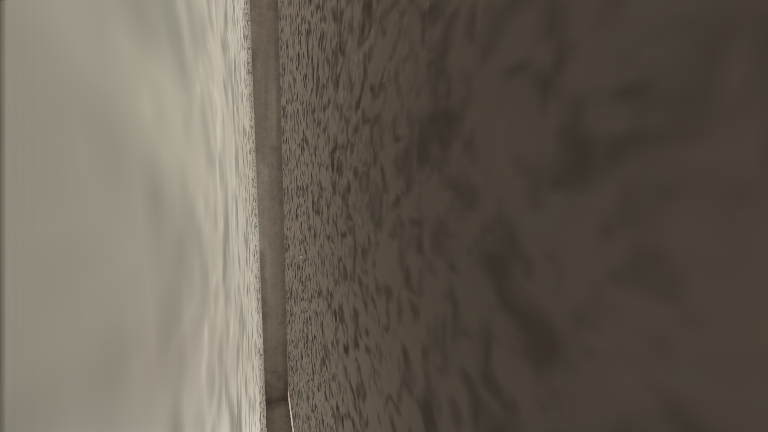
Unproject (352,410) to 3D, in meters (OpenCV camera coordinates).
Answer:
(-0.044, 0.270, 0.420)

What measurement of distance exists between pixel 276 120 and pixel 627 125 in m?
1.553

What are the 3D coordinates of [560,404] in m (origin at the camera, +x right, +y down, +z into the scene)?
(0.071, 0.076, 0.121)

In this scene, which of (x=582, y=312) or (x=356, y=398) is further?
(x=356, y=398)

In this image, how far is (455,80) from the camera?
17.7 centimetres

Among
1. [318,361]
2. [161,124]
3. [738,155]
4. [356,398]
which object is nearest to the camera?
[161,124]

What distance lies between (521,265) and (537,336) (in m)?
0.031

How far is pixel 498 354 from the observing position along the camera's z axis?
0.153m

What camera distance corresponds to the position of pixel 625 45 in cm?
9.6

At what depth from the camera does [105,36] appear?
0.081 ft

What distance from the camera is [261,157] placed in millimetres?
1461

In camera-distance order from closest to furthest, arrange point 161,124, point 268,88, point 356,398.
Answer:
point 161,124
point 356,398
point 268,88

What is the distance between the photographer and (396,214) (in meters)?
0.261

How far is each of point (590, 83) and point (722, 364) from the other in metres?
0.091

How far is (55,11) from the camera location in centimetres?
1.9

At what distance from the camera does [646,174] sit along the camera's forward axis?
3.61 inches

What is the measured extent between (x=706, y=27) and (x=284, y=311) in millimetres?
1747

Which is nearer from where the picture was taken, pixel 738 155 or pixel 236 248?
pixel 738 155

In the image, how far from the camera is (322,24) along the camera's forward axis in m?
0.513

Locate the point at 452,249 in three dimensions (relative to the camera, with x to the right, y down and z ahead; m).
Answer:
(0.042, 0.021, 0.186)

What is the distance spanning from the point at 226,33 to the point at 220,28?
29 millimetres

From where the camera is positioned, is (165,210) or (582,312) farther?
(582,312)

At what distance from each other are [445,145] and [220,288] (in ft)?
0.488
